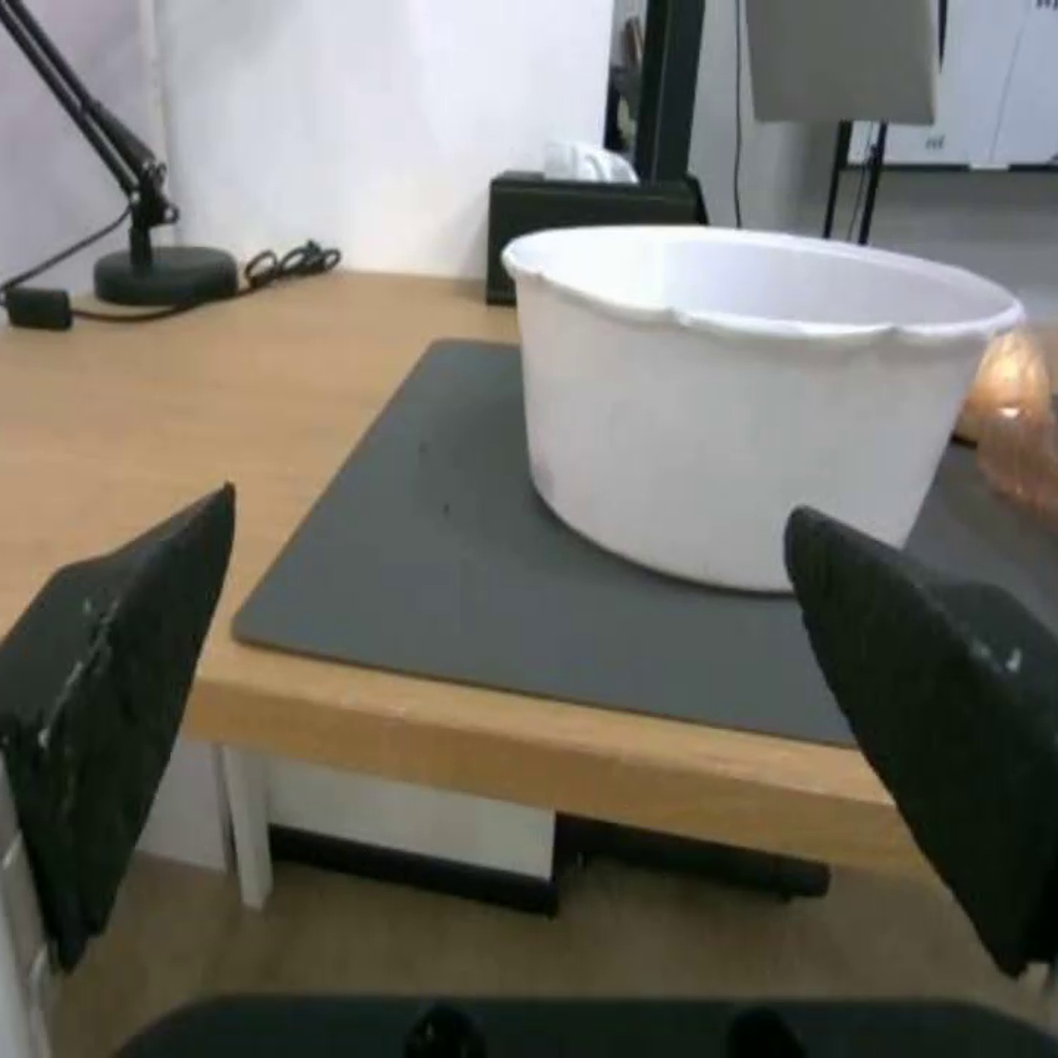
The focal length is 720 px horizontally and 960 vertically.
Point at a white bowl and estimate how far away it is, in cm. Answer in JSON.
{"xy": [725, 379], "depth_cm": 27.2}
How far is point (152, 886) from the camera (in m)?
1.191
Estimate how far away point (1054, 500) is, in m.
0.354
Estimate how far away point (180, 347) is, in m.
0.598
